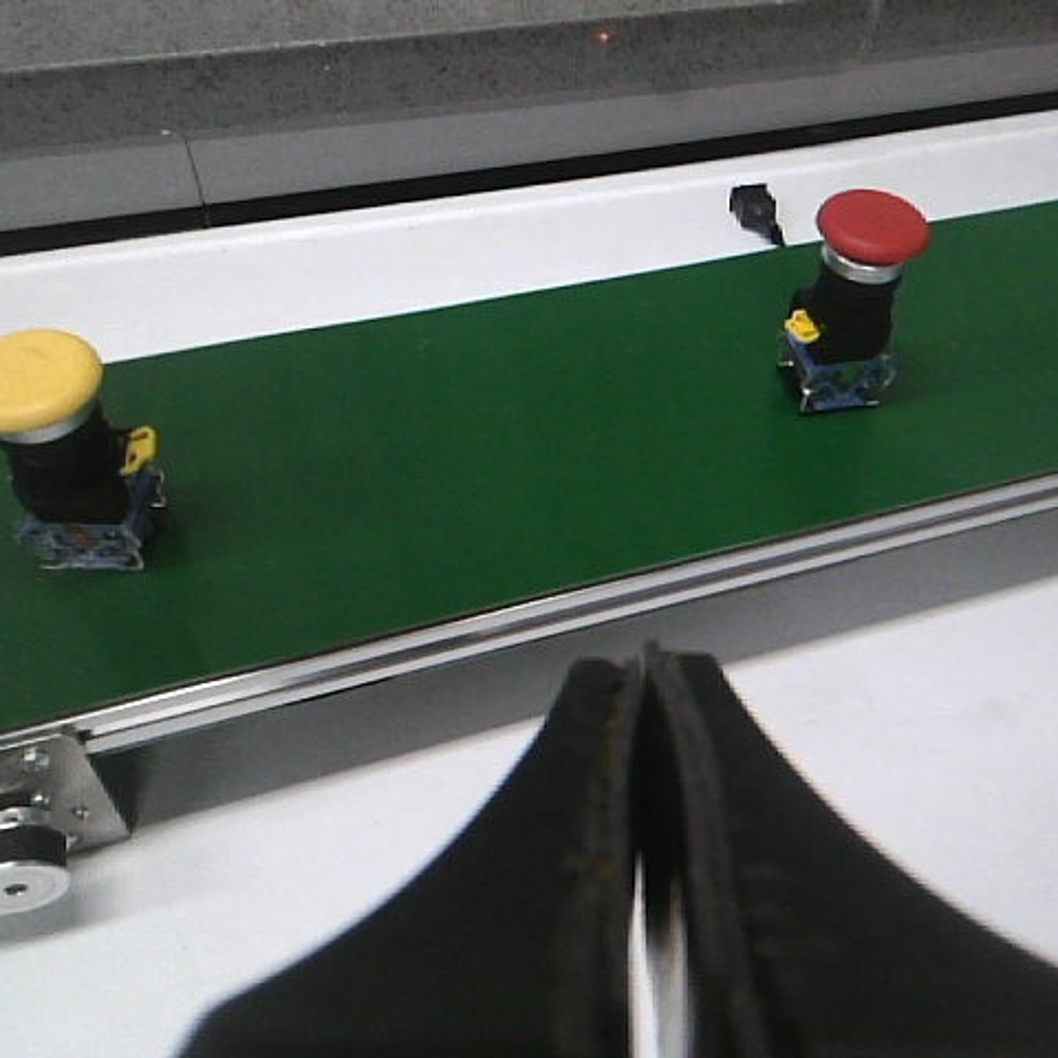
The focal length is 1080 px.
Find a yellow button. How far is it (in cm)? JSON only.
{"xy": [29, 380], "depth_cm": 29.0}
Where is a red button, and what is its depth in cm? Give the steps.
Location: (867, 225)
Endpoints: (818, 228), (929, 228)
Apparent span = 929 - 818 = 111 px
Actual span ~ 3.7 cm
Depth = focal length * actual span / apparent span = 1080 * 3.7 / 111 = 36.0 cm
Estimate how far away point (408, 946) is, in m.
0.07
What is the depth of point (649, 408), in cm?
40.4
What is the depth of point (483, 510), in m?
0.37
